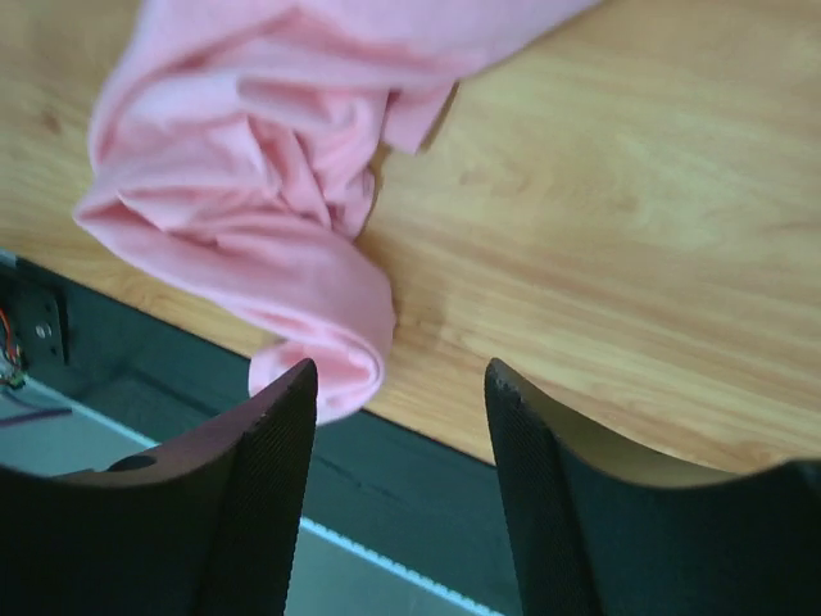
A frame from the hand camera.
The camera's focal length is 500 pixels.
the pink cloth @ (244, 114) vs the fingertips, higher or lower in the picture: Higher.
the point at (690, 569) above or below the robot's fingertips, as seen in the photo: Below.
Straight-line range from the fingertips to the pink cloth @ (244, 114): 0.146 meters.
